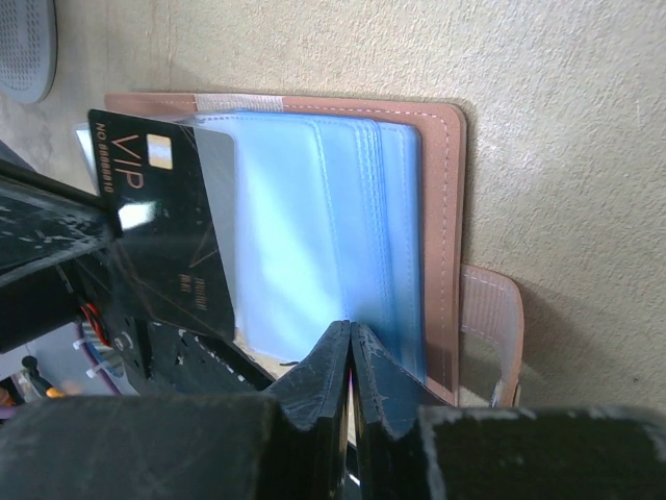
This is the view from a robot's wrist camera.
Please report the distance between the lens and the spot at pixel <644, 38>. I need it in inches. Around 3.0 in.
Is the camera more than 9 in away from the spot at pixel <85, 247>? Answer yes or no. No.
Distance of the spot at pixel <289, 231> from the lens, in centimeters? Around 14.6 cm.
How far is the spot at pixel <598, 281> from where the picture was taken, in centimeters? Around 9.6 cm.
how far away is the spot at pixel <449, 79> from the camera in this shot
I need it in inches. Around 4.0 in.
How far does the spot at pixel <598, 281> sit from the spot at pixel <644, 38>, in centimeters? Around 4.9 cm.
